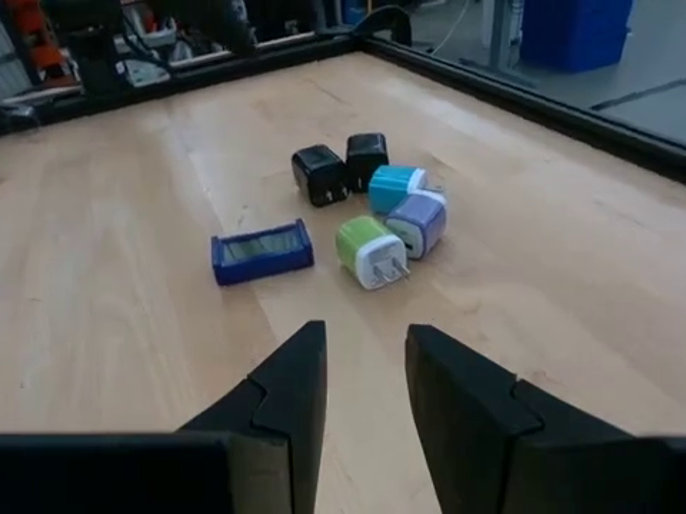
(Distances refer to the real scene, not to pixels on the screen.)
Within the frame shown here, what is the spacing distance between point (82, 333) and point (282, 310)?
0.387 feet

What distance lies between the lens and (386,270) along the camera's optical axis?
0.27 m

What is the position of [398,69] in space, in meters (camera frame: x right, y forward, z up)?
(0.071, 0.613, 0.245)

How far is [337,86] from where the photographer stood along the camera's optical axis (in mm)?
578

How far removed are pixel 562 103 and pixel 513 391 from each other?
1.384 feet

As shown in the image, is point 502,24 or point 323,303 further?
point 502,24

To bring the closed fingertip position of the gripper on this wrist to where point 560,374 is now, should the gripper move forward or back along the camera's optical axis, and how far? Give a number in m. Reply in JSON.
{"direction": "forward", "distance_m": 0.107}

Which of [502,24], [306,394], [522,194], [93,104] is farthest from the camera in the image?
[502,24]

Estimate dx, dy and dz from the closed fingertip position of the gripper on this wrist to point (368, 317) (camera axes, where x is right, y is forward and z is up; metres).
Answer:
(0.008, 0.146, -0.014)

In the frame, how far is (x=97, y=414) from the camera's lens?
0.22 m

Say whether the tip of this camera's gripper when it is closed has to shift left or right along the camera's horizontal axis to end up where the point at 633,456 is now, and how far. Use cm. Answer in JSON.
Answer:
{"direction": "right", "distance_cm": 1.9}

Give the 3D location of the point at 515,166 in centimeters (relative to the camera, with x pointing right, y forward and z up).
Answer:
(13.6, 37.7, 7.2)

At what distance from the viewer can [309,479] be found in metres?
0.08

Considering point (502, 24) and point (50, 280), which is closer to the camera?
point (50, 280)

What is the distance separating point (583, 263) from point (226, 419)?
26.5 centimetres

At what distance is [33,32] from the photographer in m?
2.17

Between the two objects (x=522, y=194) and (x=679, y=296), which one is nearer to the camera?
(x=679, y=296)

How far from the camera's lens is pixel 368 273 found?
0.863ft

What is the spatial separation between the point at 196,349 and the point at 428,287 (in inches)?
5.26

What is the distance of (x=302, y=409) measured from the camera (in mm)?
66

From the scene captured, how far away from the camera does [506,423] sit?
0.205 feet

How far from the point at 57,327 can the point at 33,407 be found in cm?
5.8

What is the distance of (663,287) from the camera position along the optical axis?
25.5cm

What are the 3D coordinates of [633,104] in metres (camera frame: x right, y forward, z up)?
(1.534, 2.533, 0.804)

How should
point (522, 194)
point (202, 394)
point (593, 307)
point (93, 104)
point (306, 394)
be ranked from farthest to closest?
point (93, 104) → point (522, 194) → point (593, 307) → point (202, 394) → point (306, 394)

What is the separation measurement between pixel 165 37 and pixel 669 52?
3135 mm

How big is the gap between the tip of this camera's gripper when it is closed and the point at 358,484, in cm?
10.0
